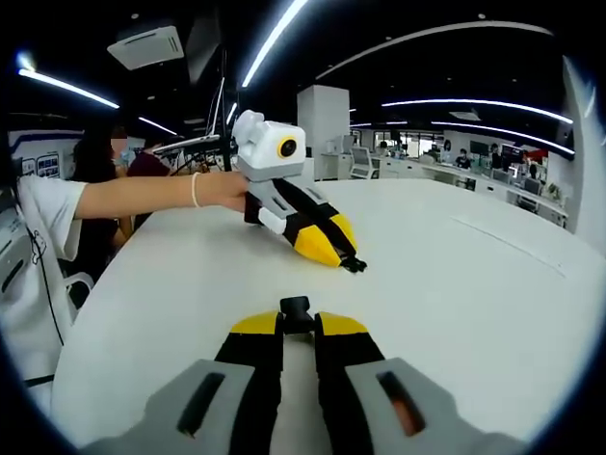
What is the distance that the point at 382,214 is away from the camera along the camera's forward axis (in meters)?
0.358

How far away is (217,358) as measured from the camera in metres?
0.065

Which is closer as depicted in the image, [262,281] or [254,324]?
[254,324]

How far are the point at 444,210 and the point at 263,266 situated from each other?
423mm

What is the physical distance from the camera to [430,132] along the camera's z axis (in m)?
4.373

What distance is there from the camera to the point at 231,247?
0.250 metres

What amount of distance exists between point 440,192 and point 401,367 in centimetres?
73.8

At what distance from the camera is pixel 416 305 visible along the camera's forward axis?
14.3cm

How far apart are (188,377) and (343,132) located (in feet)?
17.003

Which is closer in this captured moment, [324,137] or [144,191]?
[144,191]

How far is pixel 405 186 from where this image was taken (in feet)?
2.141

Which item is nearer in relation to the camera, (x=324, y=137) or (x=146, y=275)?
(x=146, y=275)

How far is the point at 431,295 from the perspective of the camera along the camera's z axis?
0.151 meters

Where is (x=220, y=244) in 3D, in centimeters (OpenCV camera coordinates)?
(-11.1, 2.3, 25.7)

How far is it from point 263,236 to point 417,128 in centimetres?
602.6

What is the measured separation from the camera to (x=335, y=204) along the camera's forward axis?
1.362 feet

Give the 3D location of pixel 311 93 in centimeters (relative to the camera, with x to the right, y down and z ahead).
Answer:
(21.8, -325.7, 414.3)

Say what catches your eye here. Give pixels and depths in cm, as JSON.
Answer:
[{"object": "buckle", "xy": [296, 307], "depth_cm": 11.7}, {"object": "white table", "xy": [456, 285], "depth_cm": 15.6}]
